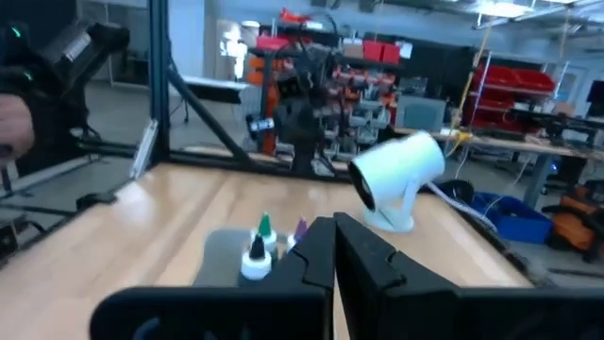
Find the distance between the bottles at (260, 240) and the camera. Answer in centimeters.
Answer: The depth of the bottles at (260, 240) is 28cm.
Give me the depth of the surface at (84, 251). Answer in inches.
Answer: In camera coordinates, the surface at (84, 251) has a depth of 16in.
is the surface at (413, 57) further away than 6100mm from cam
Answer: no
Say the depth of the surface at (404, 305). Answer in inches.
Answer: The surface at (404, 305) has a depth from the camera of 2in.
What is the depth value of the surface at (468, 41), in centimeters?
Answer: The camera sees the surface at (468, 41) at a depth of 438cm.
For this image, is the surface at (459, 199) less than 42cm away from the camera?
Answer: no
